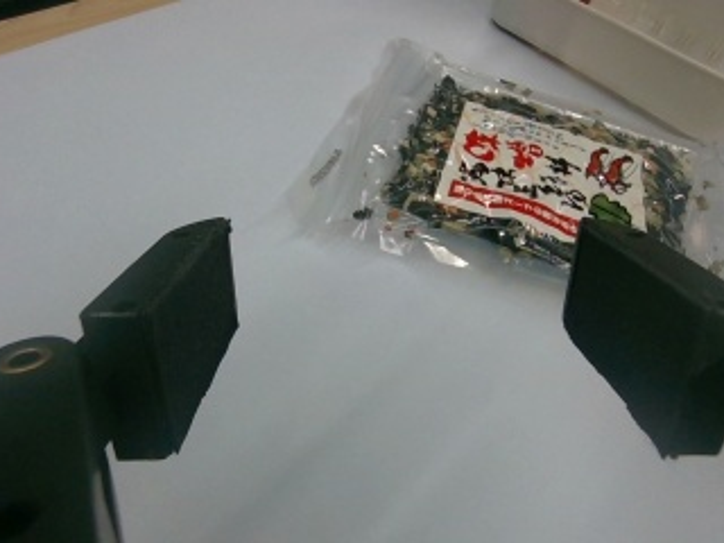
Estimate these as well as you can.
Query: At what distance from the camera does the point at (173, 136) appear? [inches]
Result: 11.7 inches
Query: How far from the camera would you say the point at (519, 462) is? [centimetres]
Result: 20.6 centimetres
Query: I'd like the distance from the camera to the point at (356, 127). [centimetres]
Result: 31.2 centimetres
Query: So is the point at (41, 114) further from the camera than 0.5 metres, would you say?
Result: no
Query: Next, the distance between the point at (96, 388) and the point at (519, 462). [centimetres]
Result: 18.2 centimetres
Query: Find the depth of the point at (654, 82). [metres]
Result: 0.339 metres
